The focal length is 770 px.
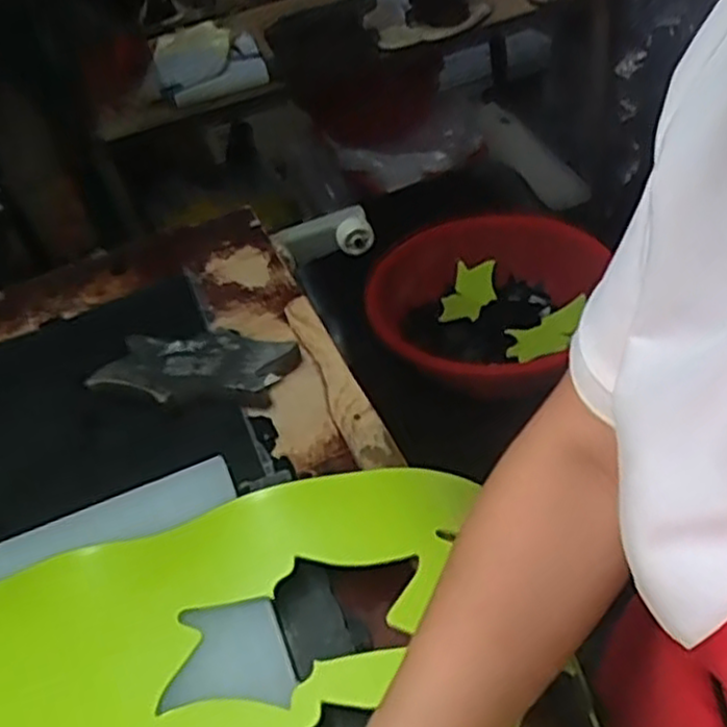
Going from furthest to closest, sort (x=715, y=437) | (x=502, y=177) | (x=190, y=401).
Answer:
(x=502, y=177)
(x=190, y=401)
(x=715, y=437)

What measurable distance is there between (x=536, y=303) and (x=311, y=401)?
0.748 metres

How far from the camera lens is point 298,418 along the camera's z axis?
2.171ft

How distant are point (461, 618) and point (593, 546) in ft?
0.243

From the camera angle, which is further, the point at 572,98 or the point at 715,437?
the point at 572,98

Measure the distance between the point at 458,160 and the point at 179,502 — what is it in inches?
57.30

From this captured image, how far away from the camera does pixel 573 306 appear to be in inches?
49.42

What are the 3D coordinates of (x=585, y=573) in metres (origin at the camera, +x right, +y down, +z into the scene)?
(0.109, 0.103, 0.374)

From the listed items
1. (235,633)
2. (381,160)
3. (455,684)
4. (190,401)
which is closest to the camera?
(455,684)

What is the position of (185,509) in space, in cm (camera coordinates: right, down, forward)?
(-13.9, 11.5, 60.1)

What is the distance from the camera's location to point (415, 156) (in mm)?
1873

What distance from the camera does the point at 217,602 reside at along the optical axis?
507 mm

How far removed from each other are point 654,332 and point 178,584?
0.358m

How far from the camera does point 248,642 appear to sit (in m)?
0.483

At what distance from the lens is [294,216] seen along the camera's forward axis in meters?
1.772

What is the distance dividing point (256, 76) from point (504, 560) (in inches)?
58.93

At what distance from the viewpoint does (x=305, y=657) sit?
50.4 cm

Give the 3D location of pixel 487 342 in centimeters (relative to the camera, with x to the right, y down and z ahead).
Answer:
(20.4, -3.5, 125.3)

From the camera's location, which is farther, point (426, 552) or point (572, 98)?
point (572, 98)

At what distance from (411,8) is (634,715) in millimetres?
1542

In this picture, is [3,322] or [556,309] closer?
[3,322]

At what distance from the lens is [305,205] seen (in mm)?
1793

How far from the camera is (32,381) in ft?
2.365
